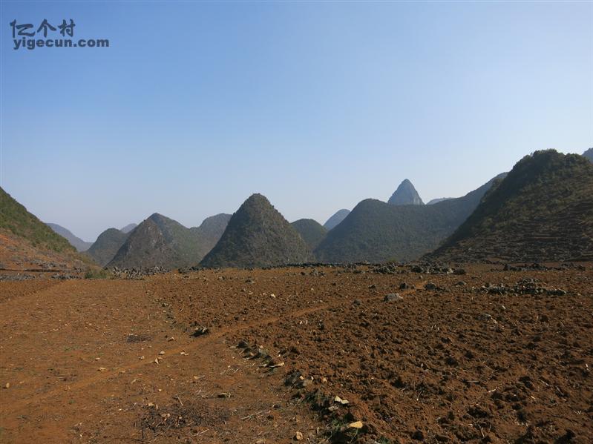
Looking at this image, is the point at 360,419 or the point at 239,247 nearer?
the point at 360,419

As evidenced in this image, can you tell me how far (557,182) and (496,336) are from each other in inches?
1797

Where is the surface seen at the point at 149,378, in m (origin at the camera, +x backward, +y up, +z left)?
(-8.06, -3.46, 3.24)

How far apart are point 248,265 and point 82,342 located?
159ft

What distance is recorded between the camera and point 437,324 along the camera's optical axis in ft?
34.3

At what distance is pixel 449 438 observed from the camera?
5.04m

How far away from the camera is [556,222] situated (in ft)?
118

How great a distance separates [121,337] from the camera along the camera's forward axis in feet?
37.8

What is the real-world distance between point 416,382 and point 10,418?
23.5ft

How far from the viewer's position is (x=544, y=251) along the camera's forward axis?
31899 millimetres

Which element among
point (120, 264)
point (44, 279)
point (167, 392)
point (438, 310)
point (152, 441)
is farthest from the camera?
point (120, 264)

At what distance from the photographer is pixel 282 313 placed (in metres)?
13.7

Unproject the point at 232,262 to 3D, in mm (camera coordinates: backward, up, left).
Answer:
(-59779, -6717, 10456)

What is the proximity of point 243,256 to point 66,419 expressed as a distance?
55.2 metres

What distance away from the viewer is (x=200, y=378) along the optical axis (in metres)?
8.00

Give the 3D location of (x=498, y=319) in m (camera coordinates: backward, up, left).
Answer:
(-10.63, -2.84, -5.88)

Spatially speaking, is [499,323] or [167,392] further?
[499,323]

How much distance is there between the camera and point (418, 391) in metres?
6.44

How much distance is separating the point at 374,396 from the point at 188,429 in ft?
10.2

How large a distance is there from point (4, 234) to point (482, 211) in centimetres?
6001

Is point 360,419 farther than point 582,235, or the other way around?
point 582,235

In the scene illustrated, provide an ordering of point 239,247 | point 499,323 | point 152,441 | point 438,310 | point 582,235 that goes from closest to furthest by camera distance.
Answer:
point 152,441 < point 499,323 < point 438,310 < point 582,235 < point 239,247

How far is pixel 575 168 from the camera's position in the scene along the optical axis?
46.0m
